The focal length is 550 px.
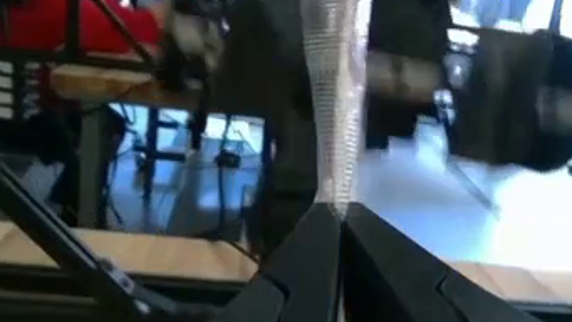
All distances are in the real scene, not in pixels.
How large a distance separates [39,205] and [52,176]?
132.4cm

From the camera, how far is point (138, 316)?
47.6 cm

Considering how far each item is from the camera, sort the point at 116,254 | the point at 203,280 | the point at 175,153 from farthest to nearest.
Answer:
1. the point at 175,153
2. the point at 116,254
3. the point at 203,280

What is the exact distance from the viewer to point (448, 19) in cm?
23.4

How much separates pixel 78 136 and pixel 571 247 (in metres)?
2.344

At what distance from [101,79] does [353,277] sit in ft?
4.591

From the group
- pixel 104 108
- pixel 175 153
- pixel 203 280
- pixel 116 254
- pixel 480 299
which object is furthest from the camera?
pixel 175 153

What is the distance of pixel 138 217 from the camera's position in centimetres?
225.9

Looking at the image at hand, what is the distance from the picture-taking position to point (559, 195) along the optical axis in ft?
11.122

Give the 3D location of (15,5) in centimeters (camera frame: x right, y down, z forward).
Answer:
(-78.4, -45.1, 157.4)

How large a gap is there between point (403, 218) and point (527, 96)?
2.628 meters

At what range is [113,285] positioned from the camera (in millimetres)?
466

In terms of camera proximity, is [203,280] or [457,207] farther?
[457,207]

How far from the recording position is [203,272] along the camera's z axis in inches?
22.76

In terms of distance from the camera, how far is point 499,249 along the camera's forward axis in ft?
8.418

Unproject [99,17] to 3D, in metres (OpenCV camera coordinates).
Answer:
(-0.539, -0.416, 1.573)

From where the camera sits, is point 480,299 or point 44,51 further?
point 44,51

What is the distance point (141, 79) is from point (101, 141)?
22.5cm

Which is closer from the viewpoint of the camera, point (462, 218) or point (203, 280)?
point (203, 280)

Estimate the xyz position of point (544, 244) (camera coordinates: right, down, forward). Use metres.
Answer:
(1.275, 0.408, 2.684)

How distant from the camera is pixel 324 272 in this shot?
0.075m

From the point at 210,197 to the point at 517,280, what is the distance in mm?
1961

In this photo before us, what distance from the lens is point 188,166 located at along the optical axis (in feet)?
9.200
